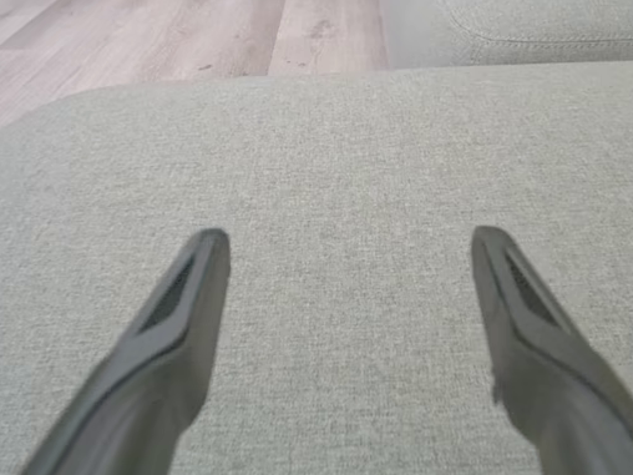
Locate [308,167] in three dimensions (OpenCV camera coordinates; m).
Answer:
(-0.004, -0.038, 0.324)

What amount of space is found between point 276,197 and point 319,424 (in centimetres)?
13.1

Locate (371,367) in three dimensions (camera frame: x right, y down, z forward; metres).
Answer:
(0.020, 0.046, 0.219)

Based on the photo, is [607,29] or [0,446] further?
[607,29]

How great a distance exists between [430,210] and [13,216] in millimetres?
216

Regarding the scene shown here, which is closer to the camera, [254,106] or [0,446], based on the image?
[0,446]

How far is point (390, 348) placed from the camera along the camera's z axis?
22.4 centimetres

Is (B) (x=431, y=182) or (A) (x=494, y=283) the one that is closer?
(A) (x=494, y=283)

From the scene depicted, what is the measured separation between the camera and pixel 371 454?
0.20m

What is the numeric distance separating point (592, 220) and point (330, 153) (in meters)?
0.14

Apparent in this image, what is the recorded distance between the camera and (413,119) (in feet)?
1.18

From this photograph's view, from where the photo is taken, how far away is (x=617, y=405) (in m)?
0.07

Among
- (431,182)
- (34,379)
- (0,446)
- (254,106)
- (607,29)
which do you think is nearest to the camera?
(0,446)

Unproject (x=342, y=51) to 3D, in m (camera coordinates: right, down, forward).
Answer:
(0.061, -0.444, 1.428)

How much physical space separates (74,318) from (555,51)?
502mm

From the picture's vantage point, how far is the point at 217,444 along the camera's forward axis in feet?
0.67

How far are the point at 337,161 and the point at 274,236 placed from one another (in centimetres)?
6.8

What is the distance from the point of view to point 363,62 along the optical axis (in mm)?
1373

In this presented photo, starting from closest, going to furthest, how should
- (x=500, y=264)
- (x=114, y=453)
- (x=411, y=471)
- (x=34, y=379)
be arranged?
1. (x=114, y=453)
2. (x=500, y=264)
3. (x=411, y=471)
4. (x=34, y=379)

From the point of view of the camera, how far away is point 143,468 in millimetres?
73

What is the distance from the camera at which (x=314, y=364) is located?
222mm

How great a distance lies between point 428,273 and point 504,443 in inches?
3.06

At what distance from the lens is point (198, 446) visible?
20.3 cm
